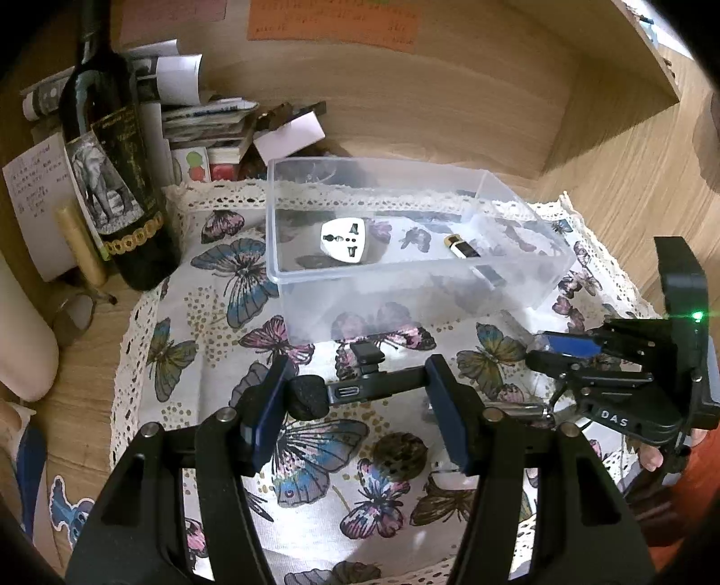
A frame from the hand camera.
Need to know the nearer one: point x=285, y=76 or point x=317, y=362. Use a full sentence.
Comparing point x=285, y=76 with point x=317, y=362, the nearer to the camera is point x=317, y=362.
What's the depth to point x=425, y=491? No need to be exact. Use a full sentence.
Point x=425, y=491 sits 13 cm from the camera.
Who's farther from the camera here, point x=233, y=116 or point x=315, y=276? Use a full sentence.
Seen from the camera, of point x=233, y=116 and point x=315, y=276 the further one is point x=233, y=116.
